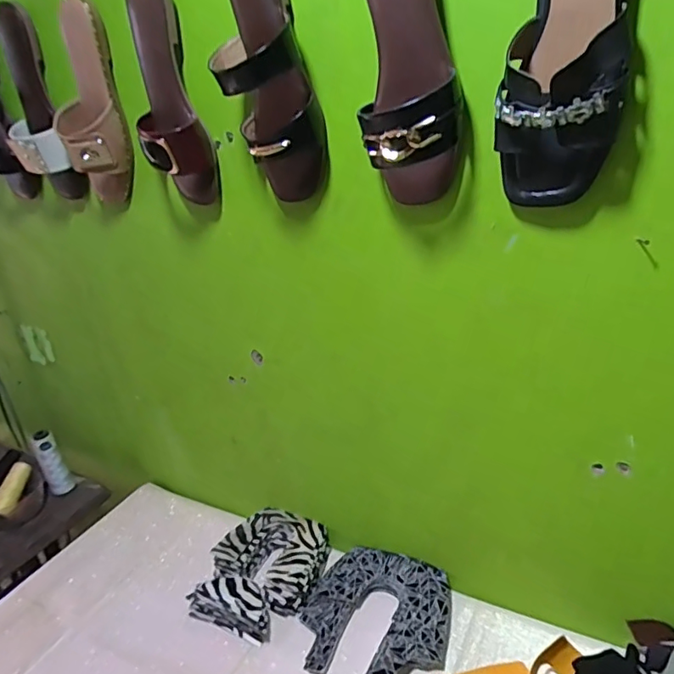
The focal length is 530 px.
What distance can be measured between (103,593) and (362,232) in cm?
70.0

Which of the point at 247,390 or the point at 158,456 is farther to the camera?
the point at 158,456

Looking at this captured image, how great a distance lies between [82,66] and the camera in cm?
69.9

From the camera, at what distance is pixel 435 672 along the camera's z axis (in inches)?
25.50

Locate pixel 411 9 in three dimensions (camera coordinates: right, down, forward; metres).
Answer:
(0.062, -0.274, 0.453)

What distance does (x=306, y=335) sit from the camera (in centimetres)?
71.2

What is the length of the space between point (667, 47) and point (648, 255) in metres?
0.158

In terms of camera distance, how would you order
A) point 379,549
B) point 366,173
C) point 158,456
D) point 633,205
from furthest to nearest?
point 158,456, point 379,549, point 366,173, point 633,205

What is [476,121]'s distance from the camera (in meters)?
0.487

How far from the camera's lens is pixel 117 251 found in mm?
882

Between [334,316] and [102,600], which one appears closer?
[334,316]

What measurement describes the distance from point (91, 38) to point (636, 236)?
0.660 m

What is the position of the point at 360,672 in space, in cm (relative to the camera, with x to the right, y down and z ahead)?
(3.0, 42.4, 66.0)

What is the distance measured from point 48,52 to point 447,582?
941 millimetres

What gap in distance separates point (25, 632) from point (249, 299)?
605 mm

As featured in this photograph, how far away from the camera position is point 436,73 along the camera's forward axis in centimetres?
46.3

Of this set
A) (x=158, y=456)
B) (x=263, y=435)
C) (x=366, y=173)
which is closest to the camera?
(x=366, y=173)

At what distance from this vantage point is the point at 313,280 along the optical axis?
25.72 inches

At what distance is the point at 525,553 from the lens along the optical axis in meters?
0.679

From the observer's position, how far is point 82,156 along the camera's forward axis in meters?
0.722

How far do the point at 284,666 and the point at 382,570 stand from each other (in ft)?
0.601

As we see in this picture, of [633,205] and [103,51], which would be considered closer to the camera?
[633,205]

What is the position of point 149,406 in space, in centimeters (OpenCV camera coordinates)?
(-36.9, 13.7, 105.5)
